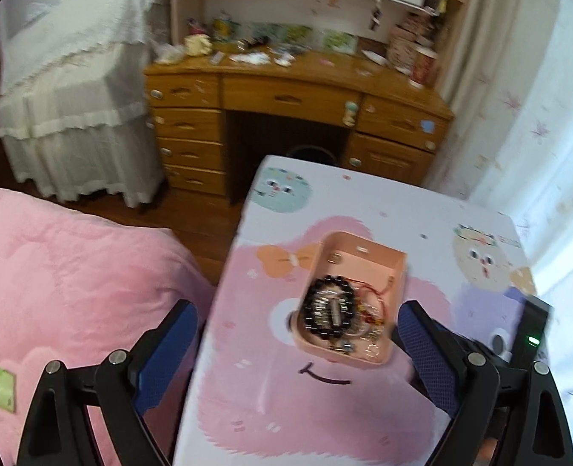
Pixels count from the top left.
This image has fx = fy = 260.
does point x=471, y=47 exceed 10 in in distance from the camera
Yes.
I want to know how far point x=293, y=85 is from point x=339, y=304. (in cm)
74.3 cm.
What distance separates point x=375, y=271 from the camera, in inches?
15.7 in.
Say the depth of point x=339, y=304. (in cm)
32.5 cm.
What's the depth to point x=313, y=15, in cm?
94.0 cm.
